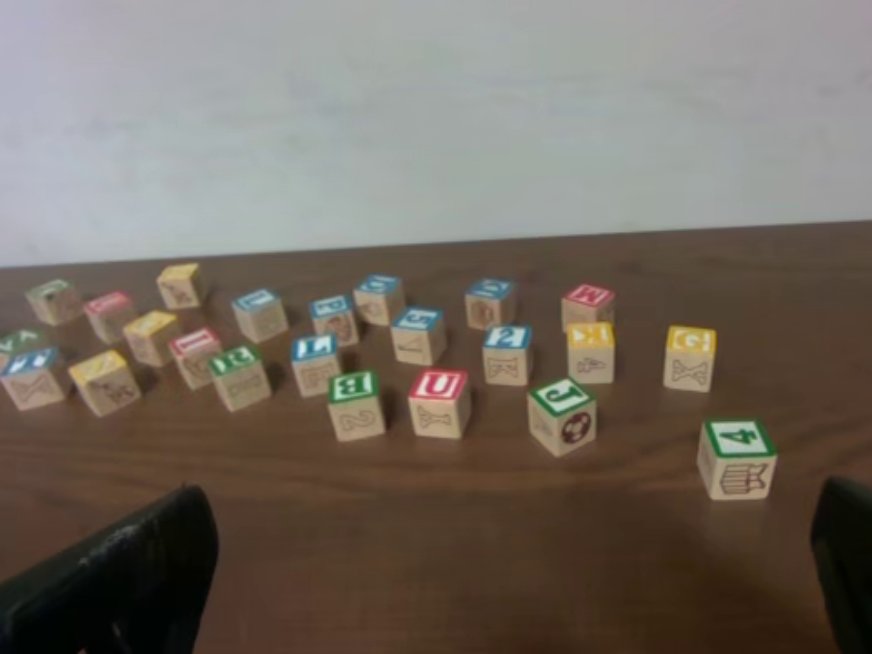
The gap from the gripper tips to the cube @ (x=738, y=453) is around 23.6 cm.
